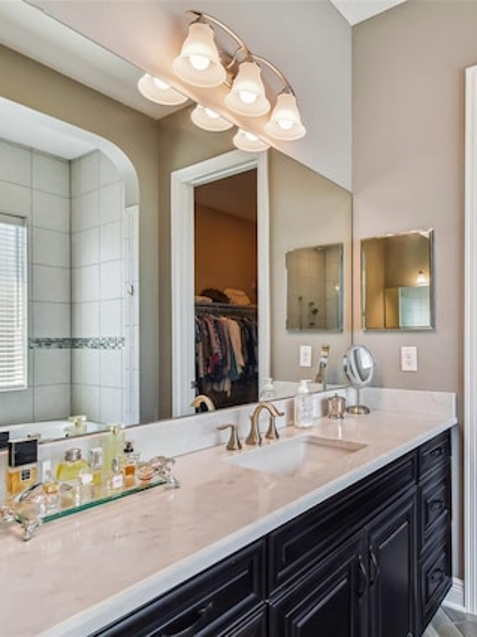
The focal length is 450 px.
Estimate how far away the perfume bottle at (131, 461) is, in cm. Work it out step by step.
Opposite edges: (131, 440), (131, 487)
Actual size ≈ 12.3 cm
Apparent size = 487 - 440 = 47 px
Depth = focal length × actual size / apparent size = 450 × 12.3 / 47 = 117.8 cm
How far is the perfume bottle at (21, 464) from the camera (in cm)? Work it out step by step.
Opposite edges: (16, 439), (16, 496)
Actual size ≈ 13.1 cm
Apparent size = 496 - 439 = 57 px
Depth = focal length × actual size / apparent size = 450 × 13.1 / 57 = 103.4 cm
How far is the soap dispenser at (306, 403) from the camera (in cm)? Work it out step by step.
Opposite edges: (304, 379), (304, 427)
Actual size ≈ 20.9 cm
Apparent size = 427 - 379 = 48 px
Depth = focal length × actual size / apparent size = 450 × 20.9 / 48 = 195.9 cm
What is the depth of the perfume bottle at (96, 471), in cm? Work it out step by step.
Opposite edges: (96, 447), (94, 496)
Actual size ≈ 12.8 cm
Apparent size = √((96 - 94)² + (496 - 447)²) = 49 px
Depth = focal length × actual size / apparent size = 450 × 12.8 / 49 = 117.6 cm
